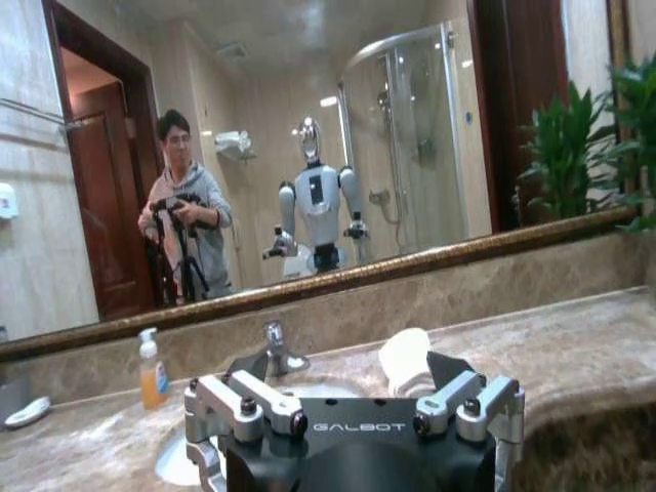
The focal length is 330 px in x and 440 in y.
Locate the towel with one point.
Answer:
[405, 358]

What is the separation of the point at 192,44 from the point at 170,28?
14.0 cm

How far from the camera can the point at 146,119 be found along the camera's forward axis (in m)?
2.00

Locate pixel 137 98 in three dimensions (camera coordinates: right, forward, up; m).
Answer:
(-1.190, 1.994, 0.694)

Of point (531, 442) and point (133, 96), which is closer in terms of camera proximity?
point (531, 442)

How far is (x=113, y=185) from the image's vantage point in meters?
1.91

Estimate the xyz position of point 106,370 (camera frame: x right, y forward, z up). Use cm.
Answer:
(-59.9, 86.1, -23.6)

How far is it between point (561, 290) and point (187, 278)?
158.3cm

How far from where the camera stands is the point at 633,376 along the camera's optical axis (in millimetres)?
463

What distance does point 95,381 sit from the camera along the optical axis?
0.86 m

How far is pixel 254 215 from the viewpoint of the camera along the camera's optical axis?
278.3 cm

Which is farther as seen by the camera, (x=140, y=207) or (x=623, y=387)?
(x=140, y=207)

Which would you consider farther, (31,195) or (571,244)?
(31,195)

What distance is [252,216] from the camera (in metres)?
2.79

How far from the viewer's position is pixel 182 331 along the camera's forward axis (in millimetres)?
838

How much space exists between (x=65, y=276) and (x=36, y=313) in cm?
16.2

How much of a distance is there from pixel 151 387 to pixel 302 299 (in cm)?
37.2

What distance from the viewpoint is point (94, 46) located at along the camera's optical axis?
1.67 m
